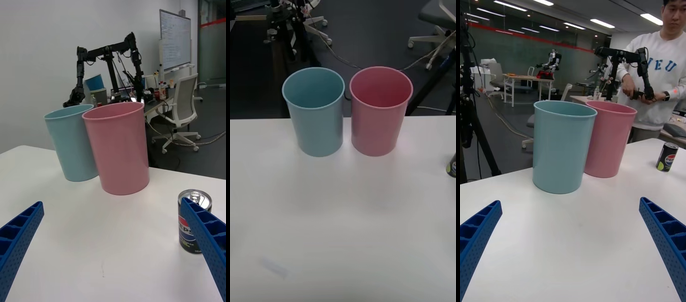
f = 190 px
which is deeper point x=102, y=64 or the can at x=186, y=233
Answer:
In terms of distance to the camera, between point x=102, y=64 and the can at x=186, y=233 the larger belongs to point x=102, y=64.
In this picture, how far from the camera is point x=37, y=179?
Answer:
Point x=37, y=179 is at a depth of 674mm.
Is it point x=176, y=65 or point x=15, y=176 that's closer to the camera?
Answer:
Of point x=176, y=65 and point x=15, y=176, the camera is closer to point x=15, y=176.
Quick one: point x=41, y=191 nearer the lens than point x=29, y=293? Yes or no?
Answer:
No
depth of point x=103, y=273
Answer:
Point x=103, y=273 lies at roughly 321mm from the camera.
